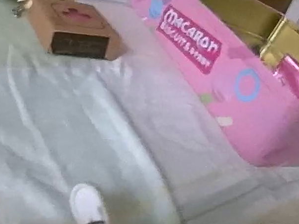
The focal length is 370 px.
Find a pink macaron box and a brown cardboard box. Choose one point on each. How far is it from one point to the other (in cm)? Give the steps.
Pink macaron box: at (258, 76), depth ≈ 27.8 cm
Brown cardboard box: at (78, 32), depth ≈ 28.9 cm
Gap across the image ≈ 15.0 cm
Depth gap = 28.9 − 27.8 = 1.1 cm
Straight-line distance = √(gap across the image² + depth gap²) = √(15.0² + 1.1²) = 15.0 cm
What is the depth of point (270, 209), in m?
0.248
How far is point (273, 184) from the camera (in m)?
0.275
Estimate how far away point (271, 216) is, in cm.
24.3
